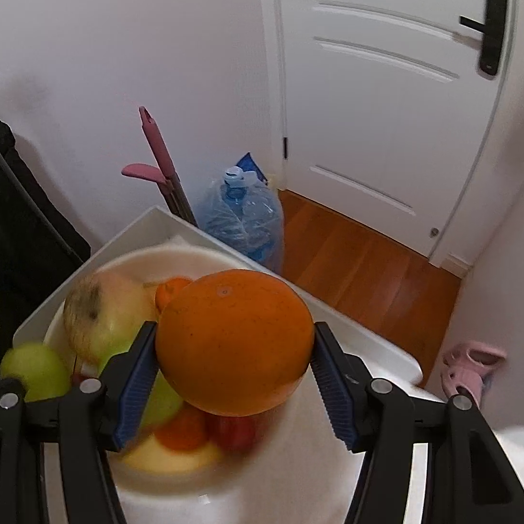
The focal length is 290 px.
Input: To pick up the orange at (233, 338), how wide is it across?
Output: 5.3 cm
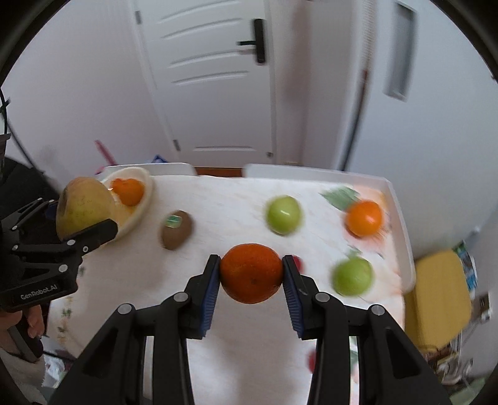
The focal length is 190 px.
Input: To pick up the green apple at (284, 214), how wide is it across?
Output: 4.9 cm
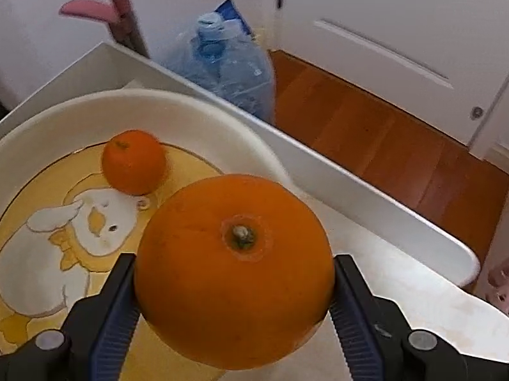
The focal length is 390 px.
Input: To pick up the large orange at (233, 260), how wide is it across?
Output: 5.2 cm
